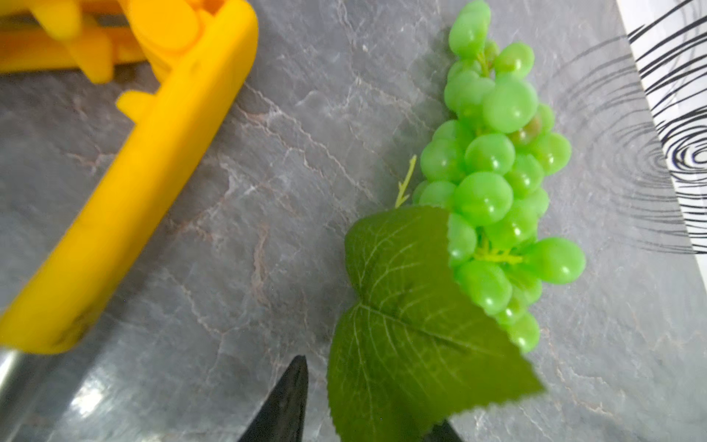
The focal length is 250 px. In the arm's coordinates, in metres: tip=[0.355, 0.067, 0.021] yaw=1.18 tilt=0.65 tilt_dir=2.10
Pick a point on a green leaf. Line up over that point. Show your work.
Green leaf: pixel (416, 361)
Where the gripper would land: (331, 348)
Error right in the image ≈ 0.001 m
Error up in the image ≈ 0.018 m, after correcting for the viewing angle (in raw pixels, the point is below the landing spot)
Image right, in the arm's axes = (cos(yaw), sin(yaw)) = (cos(1.18), sin(1.18)) = (0.381, 0.925)
Image up, in the arm's axes = (-sin(yaw), cos(yaw)) = (-0.925, 0.381)
Move = error right × image right + error up × image up = 0.001 × (0.381, 0.925) + 0.018 × (-0.925, 0.381) = (-0.016, 0.008) m
Target = tip + move = (0.355, 0.067) + (-0.016, 0.008) = (0.339, 0.075) m
Length of the move = √((-0.016)² + 0.008²) = 0.018 m
Lined up already (within 0.02 m)? 0.018 < 0.02, so yes
